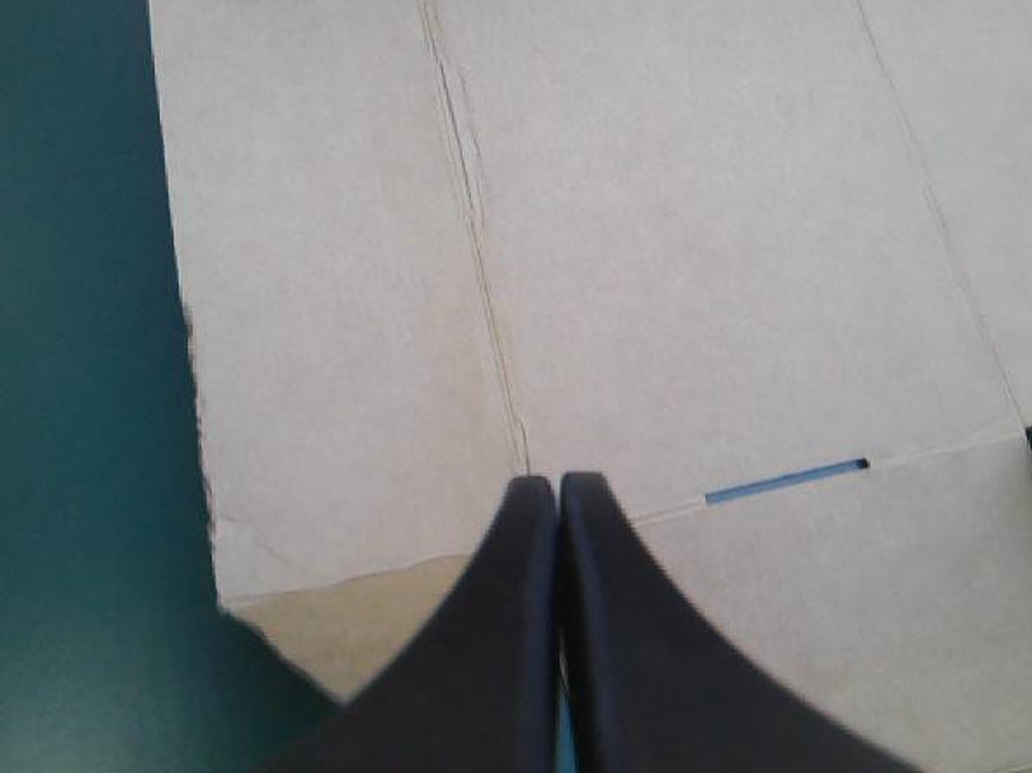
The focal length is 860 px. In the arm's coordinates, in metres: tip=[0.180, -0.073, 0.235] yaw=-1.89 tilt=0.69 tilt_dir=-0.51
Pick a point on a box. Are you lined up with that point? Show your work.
Box: pixel (695, 200)
Where the gripper would land if it went straight down: (475, 569)
Offset right in the image: about 0.084 m
Offset up in the image: about 0.134 m
Image right, in the arm's axes = (cos(yaw), sin(yaw)) = (cos(-1.89), sin(-1.89)) = (-0.314, -0.949)
Image up, in the arm's axes = (-sin(yaw), cos(yaw)) = (0.949, -0.314)
Move = offset right * image right + offset up * image up = 0.084 * (-0.314, -0.949) + 0.134 * (0.949, -0.314) = (0.101, -0.122) m
New position = tip + move = (0.180, -0.073) + (0.101, -0.122) = (0.281, -0.195) m
Length of the move = sqrt(0.101^2 + (-0.122)^2) = 0.158 m
Lined up (within 0.02 m)? 0.158 >= 0.02, so no
